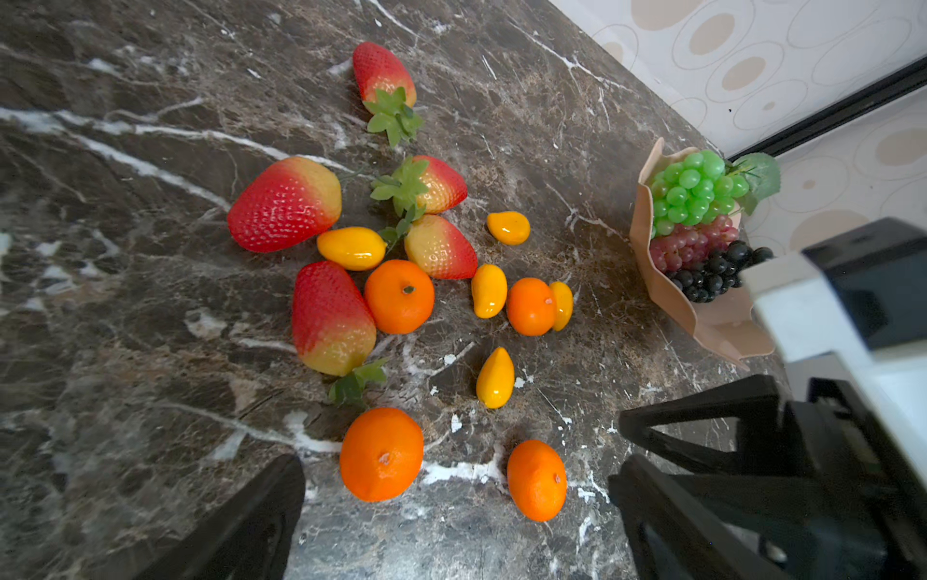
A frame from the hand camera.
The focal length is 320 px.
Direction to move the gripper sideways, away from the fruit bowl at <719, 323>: left.
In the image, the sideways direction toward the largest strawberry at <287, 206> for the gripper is left.
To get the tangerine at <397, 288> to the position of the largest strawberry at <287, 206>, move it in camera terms 5.4 centimeters to the left, 4.0 centimeters up and 1.8 centimeters back.
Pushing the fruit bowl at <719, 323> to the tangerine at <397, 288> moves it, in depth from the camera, closer
